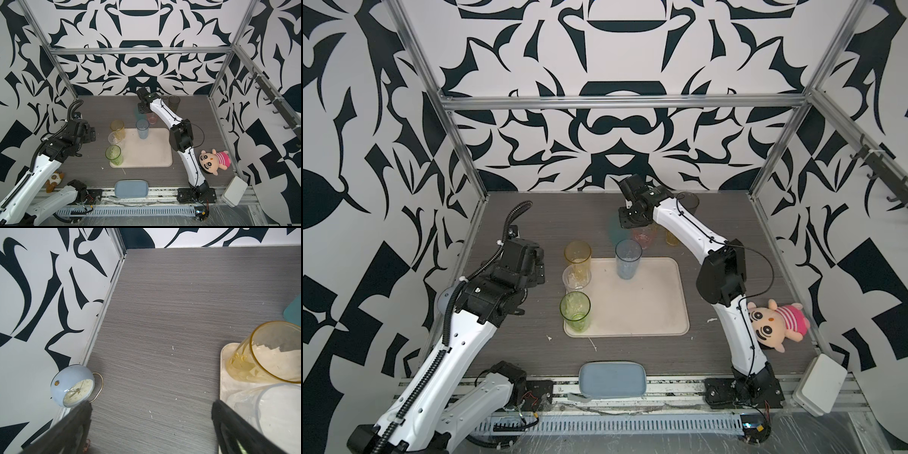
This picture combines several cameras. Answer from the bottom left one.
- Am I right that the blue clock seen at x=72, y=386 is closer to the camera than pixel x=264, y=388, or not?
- Nope.
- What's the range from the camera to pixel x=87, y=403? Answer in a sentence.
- The image puts pixel x=87, y=403 at a depth of 8.8 centimetres.
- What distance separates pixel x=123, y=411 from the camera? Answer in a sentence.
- The distance between the lens and pixel x=123, y=411 is 31.0 centimetres.
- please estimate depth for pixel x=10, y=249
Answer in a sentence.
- Measured from the camera, pixel x=10, y=249 is 22.3 centimetres away.
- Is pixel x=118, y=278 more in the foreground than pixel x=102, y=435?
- Nope.
